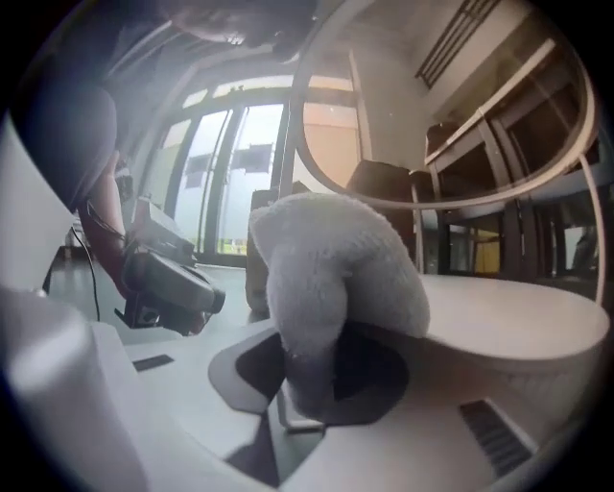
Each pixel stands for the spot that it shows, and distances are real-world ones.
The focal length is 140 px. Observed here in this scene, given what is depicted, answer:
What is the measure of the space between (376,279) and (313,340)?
0.145 feet

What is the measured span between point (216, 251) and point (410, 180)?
1.85 m

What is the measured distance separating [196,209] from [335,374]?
2.11m

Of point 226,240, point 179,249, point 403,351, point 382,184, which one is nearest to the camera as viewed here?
point 403,351

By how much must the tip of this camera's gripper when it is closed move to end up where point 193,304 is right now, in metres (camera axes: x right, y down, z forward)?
(-0.104, 0.004, 0.007)

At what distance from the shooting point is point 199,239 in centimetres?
151.3

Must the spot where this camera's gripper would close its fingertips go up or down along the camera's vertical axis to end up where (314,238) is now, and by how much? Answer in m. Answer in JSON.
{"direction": "up", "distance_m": 0.056}

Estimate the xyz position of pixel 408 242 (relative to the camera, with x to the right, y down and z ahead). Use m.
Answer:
(0.432, -0.012, 0.556)

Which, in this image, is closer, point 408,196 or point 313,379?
point 313,379

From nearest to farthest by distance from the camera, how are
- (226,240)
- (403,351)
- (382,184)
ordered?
(403,351) → (382,184) → (226,240)

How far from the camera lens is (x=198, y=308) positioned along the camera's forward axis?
116mm

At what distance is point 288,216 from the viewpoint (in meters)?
0.07

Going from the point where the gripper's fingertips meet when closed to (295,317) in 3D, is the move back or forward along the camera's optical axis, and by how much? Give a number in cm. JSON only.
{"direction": "back", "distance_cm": 4.1}

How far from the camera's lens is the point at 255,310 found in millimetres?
503

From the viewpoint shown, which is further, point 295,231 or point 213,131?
point 213,131

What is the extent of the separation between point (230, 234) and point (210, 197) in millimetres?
563

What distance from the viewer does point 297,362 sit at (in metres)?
0.07

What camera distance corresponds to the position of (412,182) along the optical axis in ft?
2.00

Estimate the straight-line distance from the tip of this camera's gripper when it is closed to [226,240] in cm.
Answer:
169.4

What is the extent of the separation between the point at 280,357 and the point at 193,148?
2711 mm

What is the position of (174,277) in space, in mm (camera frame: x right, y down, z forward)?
(-126, 30, 106)

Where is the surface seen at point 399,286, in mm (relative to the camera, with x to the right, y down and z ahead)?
(47, 21, 66)

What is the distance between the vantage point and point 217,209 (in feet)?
5.01

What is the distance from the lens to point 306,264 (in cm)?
6.6

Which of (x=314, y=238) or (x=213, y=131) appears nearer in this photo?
(x=314, y=238)

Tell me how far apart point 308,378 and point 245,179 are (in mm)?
1880

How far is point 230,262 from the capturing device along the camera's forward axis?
1.51 meters
